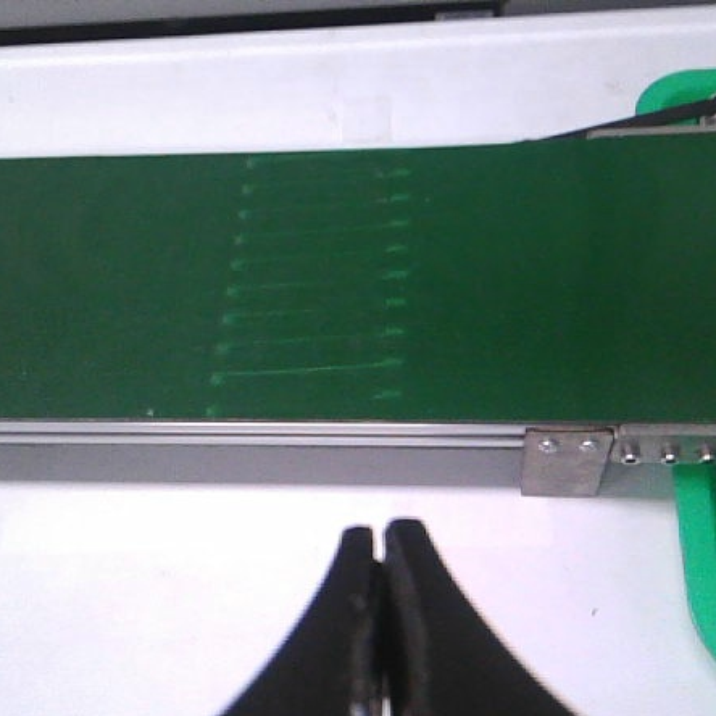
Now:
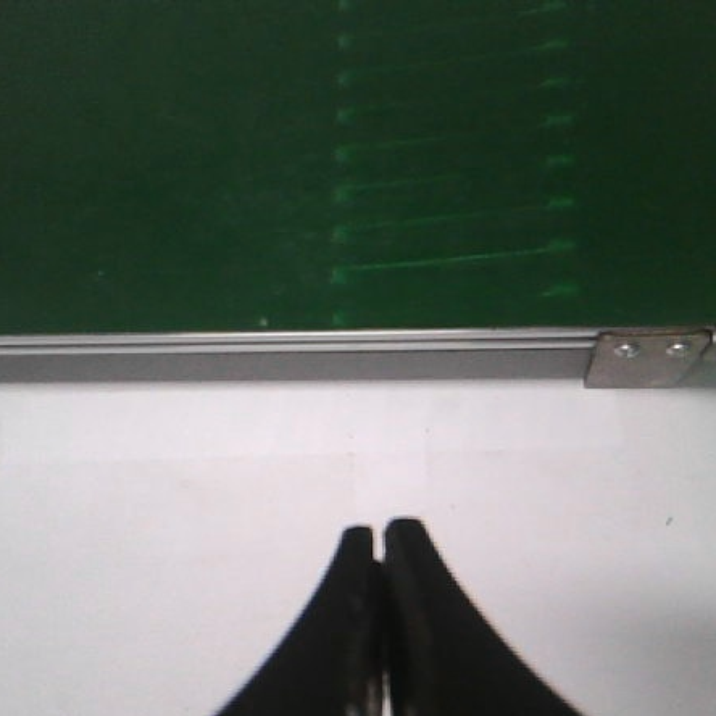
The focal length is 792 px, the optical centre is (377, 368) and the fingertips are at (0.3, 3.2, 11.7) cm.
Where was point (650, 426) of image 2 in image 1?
[574, 528]
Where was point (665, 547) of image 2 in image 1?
[592, 634]
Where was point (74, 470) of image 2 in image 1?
[64, 559]
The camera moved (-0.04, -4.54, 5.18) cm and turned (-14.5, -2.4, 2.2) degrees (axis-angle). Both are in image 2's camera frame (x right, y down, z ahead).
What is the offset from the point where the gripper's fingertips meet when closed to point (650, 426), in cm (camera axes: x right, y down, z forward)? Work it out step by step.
Same point in image 1: (574, 528)
Lens distortion: small
Without the rotation = (574, 528) rotated by (14.5, 2.4, -2.2) degrees = (608, 318)
Parallax in y = 318 - 426 = -108 px
Pixels from centre = 318 - 368 = -50 px
Depth = (focal length * move down - pixels from centre * move ahead) / parallax = (792 * (-4.54) - (-50) * 5.18) / (-108) = (-3595.68 - (-259)) / (-108) = -3336.68 / (-108) = 30.9 cm
Right of the camera = (x - centre x) * depth / focal length = (650 - 377) * 30.9 / 792 = 10.7 cm
Down from the camera = (y - centre y) * depth / focal length = (426 - 368) * 30.9 / 792 = 2.3 cm
Offset = (right, down, depth) - fingertips = (10.7, 2.3, 30.9) - (0.3, 3.2, 11.7) = (10.4, -0.9, 19.2) cm
Would closing now pinch that exact spot? no
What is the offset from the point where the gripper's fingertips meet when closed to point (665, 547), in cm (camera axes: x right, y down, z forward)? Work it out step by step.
Same point in image 1: (592, 634)
Lens distortion: small
Without the rotation = (592, 634) rotated by (14.5, 2.4, -2.2) degrees = (623, 418)
Parallax in y = 418 - 547 = -129 px
Pixels from centre = 418 - 368 = 50 px
Depth = (focal length * move down - pixels from centre * move ahead) / parallax = (792 * (-4.54) - 50 * 5.18) / (-129) = (-3595.68 - 259) / (-129) = -3854.68 / (-129) = 29.9 cm
Right of the camera = (x - centre x) * depth / focal length = (665 - 377) * 29.9 / 792 = 10.9 cm
Down from the camera = (y - centre y) * depth / focal length = (547 - 368) * 29.9 / 792 = 6.8 cm
Offset = (right, down, depth) - fingertips = (10.9, 6.8, 29.9) - (0.3, 3.2, 11.7) = (10.6, 3.6, 18.2) cm
Would closing now pinch that exact spot? no
